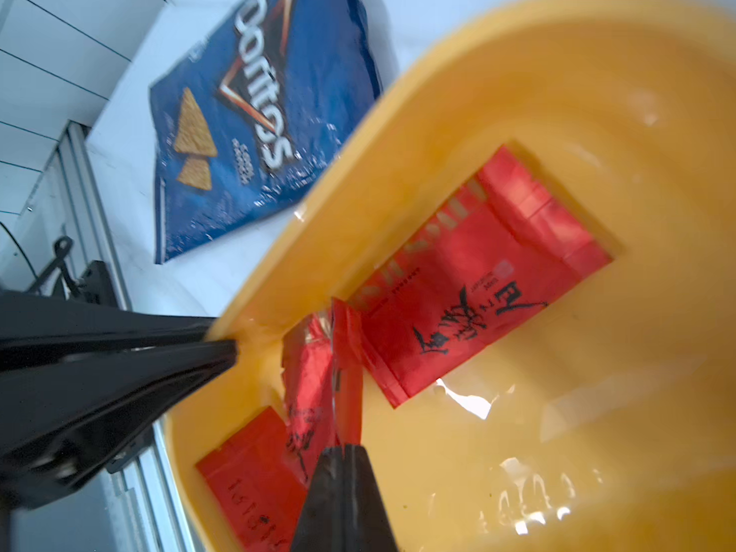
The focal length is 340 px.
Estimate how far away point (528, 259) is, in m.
0.123
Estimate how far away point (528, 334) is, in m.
0.149
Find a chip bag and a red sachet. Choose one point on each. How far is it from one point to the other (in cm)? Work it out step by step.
Chip bag: pixel (260, 105), depth ≈ 23.8 cm
Red sachet: pixel (500, 253), depth ≈ 12.7 cm
Offset in the image plane ≈ 15.8 cm
Depth offset = 23.8 - 12.7 = 11.1 cm
Total distance = sqrt(offset in the image plane^2 + depth offset^2) = sqrt(15.8^2 + 11.1^2) = 19.3 cm
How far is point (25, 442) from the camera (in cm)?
9.6
